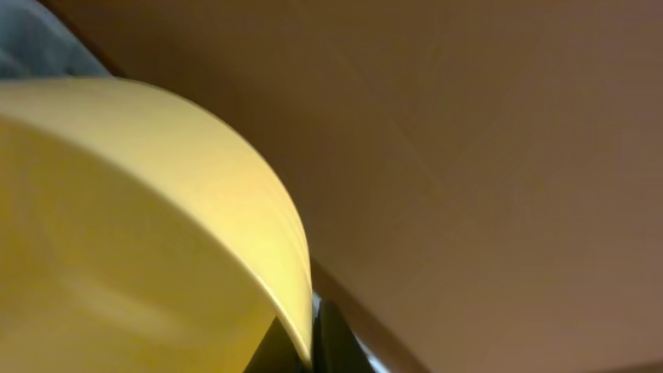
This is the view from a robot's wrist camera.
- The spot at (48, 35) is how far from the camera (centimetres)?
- 25 centimetres
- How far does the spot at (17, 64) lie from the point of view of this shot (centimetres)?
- 24 centimetres
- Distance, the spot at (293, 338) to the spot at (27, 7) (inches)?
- 12 inches
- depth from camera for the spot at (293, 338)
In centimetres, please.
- 7 centimetres
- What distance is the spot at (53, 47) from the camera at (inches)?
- 10 inches
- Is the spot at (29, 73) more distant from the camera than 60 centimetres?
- no
